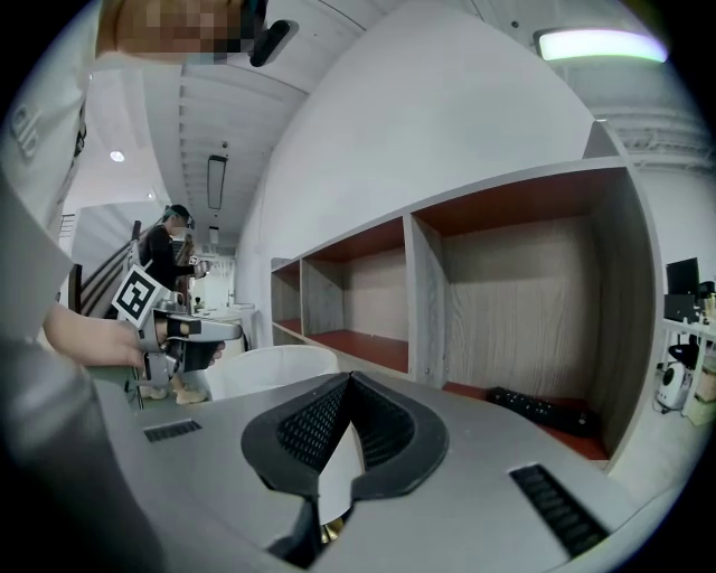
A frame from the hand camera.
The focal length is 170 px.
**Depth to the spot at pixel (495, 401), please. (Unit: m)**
0.180 m

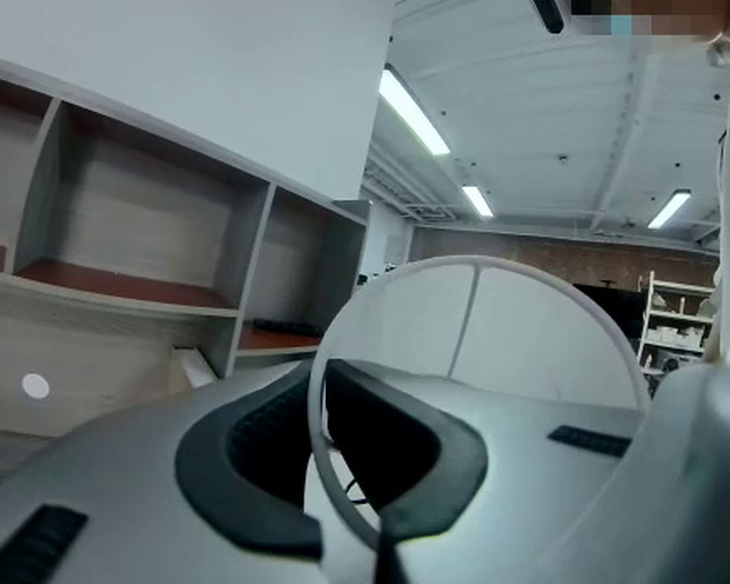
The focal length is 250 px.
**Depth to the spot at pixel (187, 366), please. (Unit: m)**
0.368 m

